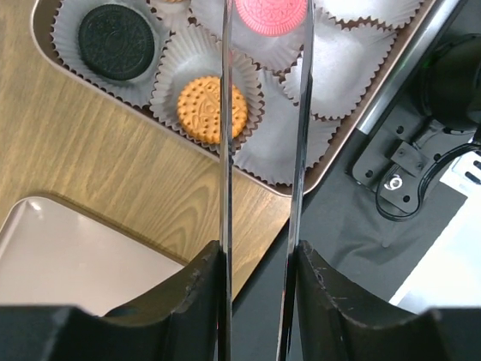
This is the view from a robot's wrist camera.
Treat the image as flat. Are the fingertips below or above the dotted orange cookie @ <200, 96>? Below.
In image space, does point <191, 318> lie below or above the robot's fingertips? Below.
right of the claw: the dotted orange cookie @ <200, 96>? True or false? False.
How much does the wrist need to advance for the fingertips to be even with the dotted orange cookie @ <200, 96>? 12.3 cm.
